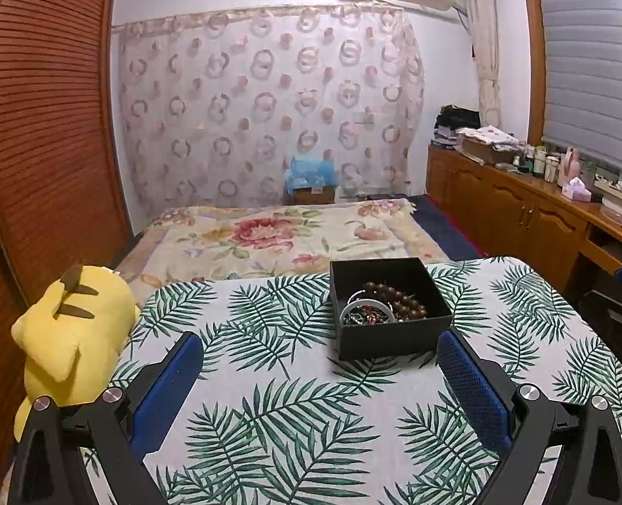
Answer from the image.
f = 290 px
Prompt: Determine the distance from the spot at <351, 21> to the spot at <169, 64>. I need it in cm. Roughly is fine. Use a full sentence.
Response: The 3D distance between the spot at <351, 21> and the spot at <169, 64> comes to 135cm.

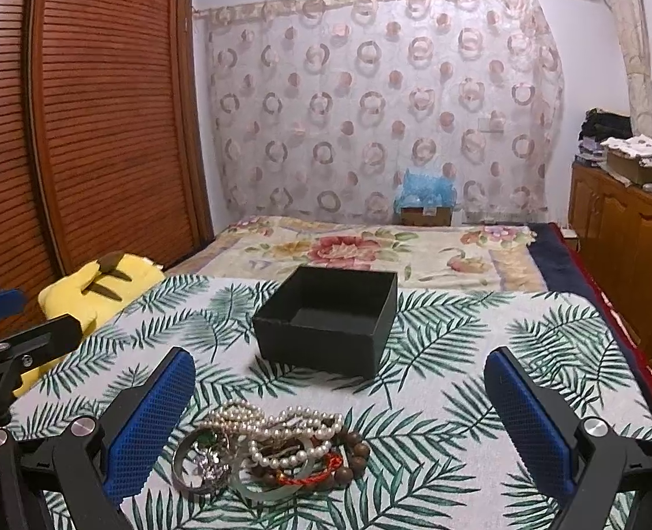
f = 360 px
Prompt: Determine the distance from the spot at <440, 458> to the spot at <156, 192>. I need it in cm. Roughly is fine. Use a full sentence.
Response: The 3D distance between the spot at <440, 458> and the spot at <156, 192> comes to 131cm.

